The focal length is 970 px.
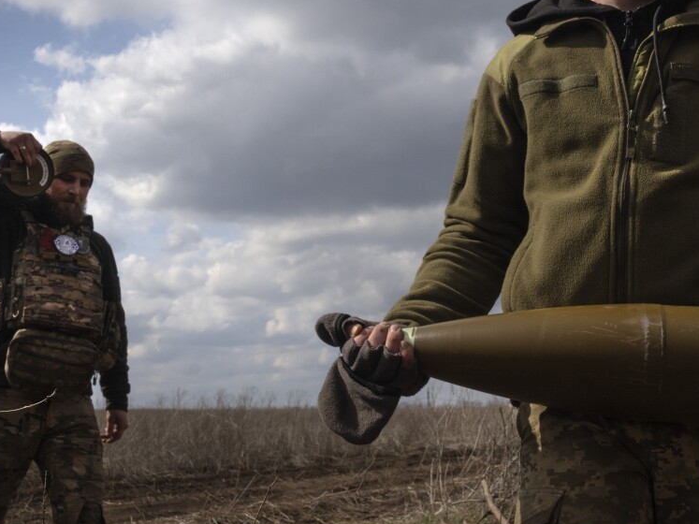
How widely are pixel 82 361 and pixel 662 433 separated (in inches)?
141

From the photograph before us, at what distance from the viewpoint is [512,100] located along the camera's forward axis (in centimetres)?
260

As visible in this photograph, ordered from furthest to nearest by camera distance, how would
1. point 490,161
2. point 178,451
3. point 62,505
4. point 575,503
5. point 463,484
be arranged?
point 178,451
point 463,484
point 62,505
point 490,161
point 575,503

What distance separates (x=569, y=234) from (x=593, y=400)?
402 millimetres

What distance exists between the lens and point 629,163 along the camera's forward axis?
228 cm

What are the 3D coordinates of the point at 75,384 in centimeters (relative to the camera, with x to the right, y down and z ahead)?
(-135, 60, 507)

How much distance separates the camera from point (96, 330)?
535cm

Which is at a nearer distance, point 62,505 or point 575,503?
point 575,503

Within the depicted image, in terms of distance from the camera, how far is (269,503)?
9.60 metres

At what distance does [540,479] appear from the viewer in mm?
2242

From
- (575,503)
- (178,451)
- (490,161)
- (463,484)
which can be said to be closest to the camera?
(575,503)

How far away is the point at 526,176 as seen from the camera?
251 cm

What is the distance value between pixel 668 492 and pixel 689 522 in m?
0.08

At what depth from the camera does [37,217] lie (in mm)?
5378

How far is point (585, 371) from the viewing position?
2158mm

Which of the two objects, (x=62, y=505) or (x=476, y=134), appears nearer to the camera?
(x=476, y=134)

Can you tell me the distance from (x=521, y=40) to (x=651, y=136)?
0.53 metres

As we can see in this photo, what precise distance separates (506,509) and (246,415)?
13308 mm

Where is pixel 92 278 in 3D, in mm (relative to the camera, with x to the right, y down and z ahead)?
(-1342, 82, 5347)

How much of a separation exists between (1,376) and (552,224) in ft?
11.6

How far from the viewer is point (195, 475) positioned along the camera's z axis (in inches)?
596

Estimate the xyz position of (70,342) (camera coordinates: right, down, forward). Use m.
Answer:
(-1.39, 0.40, 5.12)

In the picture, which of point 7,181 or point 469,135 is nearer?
point 469,135
